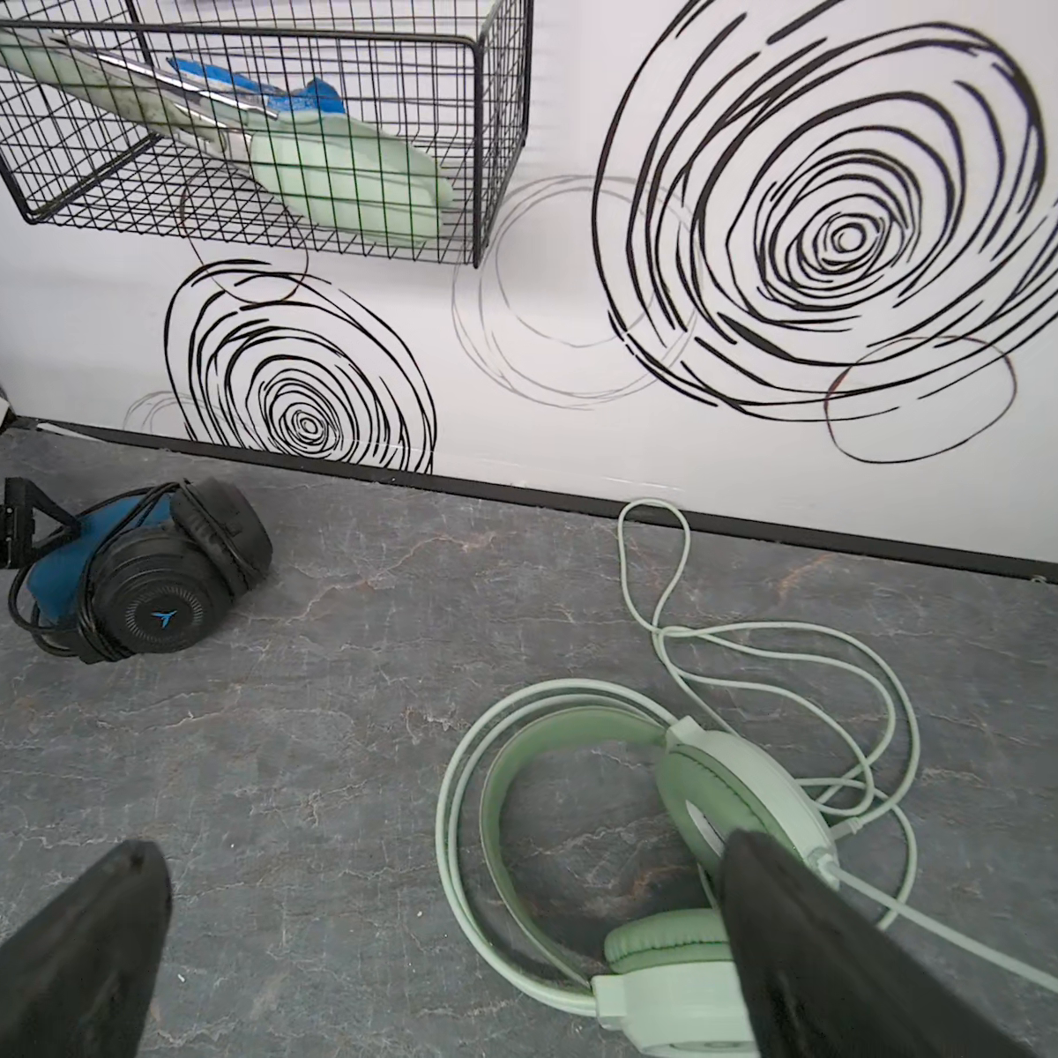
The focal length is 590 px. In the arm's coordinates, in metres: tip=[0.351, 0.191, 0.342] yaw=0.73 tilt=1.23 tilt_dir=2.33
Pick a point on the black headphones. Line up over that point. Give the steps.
Black headphones: at (170, 548)
Spot straight below the gripper: (477, 1052)
Error right in the picture ≈ -0.227 m
Error up in the picture ≈ 0.281 m
Picture right, in the arm's axes = (cos(yaw), sin(yaw)) = (cos(0.73), sin(0.73)) = (0.745, 0.667)
Picture up, in the arm's axes = (-sin(yaw), cos(yaw)) = (-0.667, 0.745)
Move = error right · picture right + error up · picture up = -0.227 · (0.745, 0.667) + 0.281 · (-0.667, 0.745) = (-0.357, 0.058) m
Goal = tip + move = (0.351, 0.191) + (-0.357, 0.058) = (-0.006, 0.249) m
Distance to move = √((-0.357)² + 0.058²) = 0.362 m
Lined up before moving (within 0.02 m)? 0.362 ≥ 0.02, so no
